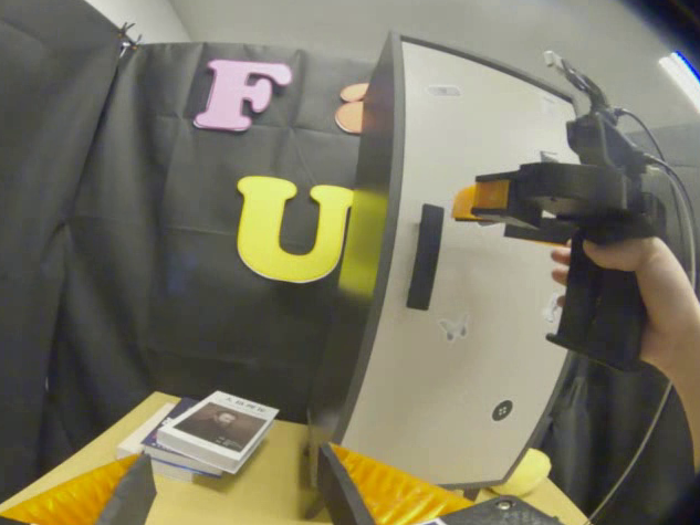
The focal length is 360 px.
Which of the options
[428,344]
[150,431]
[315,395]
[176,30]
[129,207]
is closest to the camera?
[428,344]

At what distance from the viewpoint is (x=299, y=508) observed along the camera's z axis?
1.709 feet

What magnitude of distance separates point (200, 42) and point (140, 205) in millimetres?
784

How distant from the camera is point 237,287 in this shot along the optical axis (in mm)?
915

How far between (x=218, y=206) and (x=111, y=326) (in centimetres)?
51.4

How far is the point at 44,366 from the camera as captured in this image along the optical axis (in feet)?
2.167

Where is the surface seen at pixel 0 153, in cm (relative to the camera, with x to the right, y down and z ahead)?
(-78.6, -33.7, 49.1)

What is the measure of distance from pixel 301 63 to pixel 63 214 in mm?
990

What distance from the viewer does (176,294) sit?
0.882 meters

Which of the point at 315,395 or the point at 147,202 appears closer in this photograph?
the point at 315,395

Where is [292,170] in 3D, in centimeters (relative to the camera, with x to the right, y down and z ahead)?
(-15.8, -31.1, 101.4)

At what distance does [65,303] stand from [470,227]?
1.014 metres

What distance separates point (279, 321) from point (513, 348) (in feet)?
2.060

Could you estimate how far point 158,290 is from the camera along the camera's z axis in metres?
0.875

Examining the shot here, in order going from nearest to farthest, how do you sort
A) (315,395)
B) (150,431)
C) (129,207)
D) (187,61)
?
1. (150,431)
2. (315,395)
3. (129,207)
4. (187,61)

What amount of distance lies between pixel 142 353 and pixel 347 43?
2952 mm

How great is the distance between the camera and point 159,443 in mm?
501

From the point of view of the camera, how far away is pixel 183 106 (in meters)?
0.948

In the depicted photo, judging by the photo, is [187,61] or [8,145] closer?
[8,145]

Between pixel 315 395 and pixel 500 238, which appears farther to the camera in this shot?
pixel 315 395

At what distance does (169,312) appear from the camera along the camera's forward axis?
875 millimetres

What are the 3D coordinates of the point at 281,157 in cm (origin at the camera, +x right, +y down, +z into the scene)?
(-18.9, -36.2, 101.5)

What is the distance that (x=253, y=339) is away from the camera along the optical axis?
917mm
